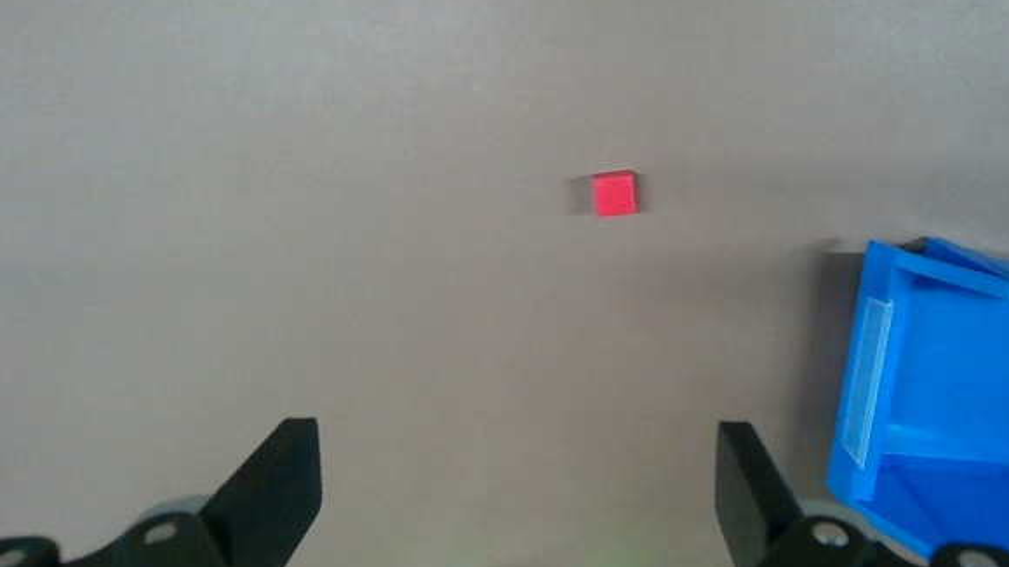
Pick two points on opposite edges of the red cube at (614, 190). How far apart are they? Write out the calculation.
True size ≈ 3.8 cm
Edge pixels: (613, 173), (616, 215)
Size in pixels = √((616 - 613)² + (215 - 173)²) = 42 px
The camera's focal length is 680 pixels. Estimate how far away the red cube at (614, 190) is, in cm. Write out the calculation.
Distance = focal length · true size / size in pixels = 680 · 3.8 / 42 = 61.5 cm
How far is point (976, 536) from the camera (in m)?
0.555
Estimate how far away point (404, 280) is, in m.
0.653
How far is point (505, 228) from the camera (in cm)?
64.0
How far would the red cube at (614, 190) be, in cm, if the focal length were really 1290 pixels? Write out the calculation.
Distance = focal length · true size / size in pixels = 1290 · 3.8 / 42 = 116.7 cm
